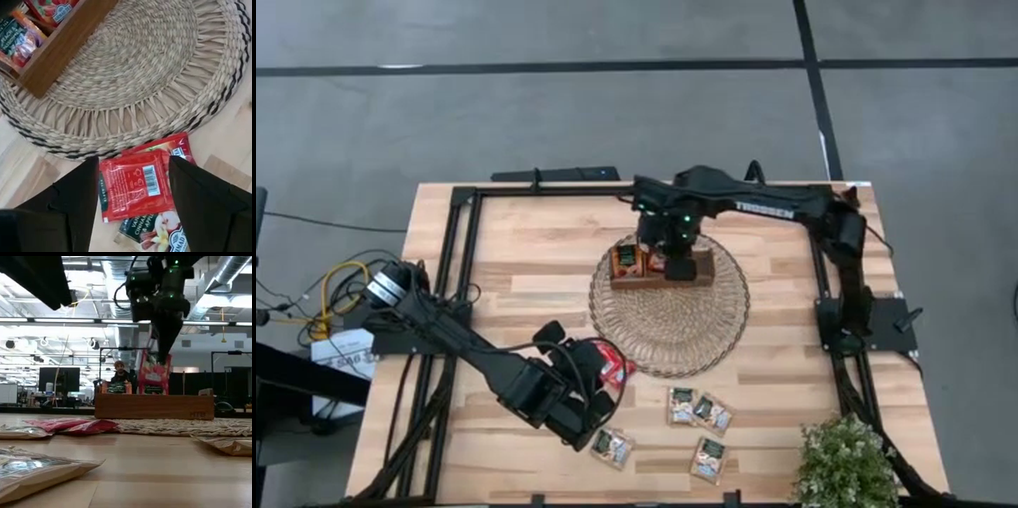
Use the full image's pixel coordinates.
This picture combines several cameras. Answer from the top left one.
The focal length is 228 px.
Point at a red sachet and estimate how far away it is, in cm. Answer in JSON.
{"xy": [131, 188], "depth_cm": 23.9}
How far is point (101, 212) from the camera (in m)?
0.25
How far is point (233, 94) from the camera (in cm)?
26.1
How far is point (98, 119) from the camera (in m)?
0.29
